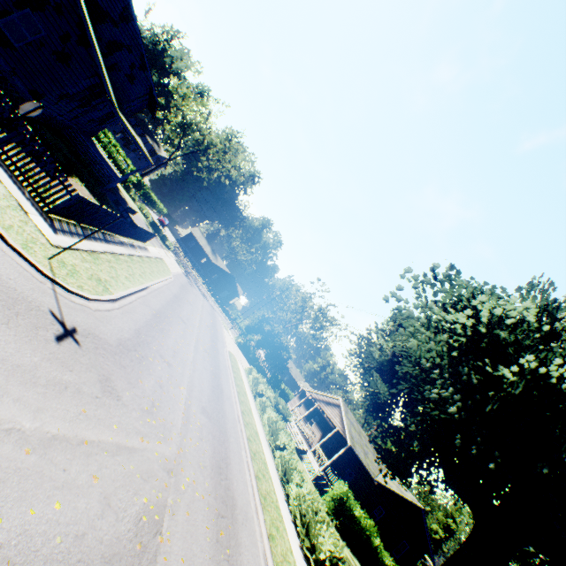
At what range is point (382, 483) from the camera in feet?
83.4

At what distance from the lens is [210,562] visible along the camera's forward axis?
595cm

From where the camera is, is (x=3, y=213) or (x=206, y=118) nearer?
(x=3, y=213)

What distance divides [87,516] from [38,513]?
780 mm

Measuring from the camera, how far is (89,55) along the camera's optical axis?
14938mm

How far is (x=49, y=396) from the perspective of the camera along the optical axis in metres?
4.88

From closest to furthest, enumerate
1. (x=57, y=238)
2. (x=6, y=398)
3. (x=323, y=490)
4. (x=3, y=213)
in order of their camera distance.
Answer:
(x=6, y=398) < (x=3, y=213) < (x=57, y=238) < (x=323, y=490)

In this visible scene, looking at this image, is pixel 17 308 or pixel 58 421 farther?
pixel 17 308

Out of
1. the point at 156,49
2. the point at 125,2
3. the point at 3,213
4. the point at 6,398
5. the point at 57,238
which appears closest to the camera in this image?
the point at 6,398

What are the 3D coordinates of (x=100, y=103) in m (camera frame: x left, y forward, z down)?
(13.66, 21.17, -13.40)

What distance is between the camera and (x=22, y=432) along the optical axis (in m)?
4.05

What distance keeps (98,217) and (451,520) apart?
248 feet

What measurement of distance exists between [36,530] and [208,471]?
5677 mm

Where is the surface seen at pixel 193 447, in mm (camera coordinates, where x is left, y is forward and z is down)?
(2701, 8516, 4963)

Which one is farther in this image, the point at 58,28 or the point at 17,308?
the point at 58,28

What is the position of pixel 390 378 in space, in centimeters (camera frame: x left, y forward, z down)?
(-702, 1848, 621)

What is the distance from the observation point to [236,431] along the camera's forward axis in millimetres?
13781

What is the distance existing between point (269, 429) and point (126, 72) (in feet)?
98.5

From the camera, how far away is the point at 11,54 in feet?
45.2

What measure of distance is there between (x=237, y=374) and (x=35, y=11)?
24702 millimetres

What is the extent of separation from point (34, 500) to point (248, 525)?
23.1 ft

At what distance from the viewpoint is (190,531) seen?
19.7ft

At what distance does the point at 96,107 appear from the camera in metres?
21.9
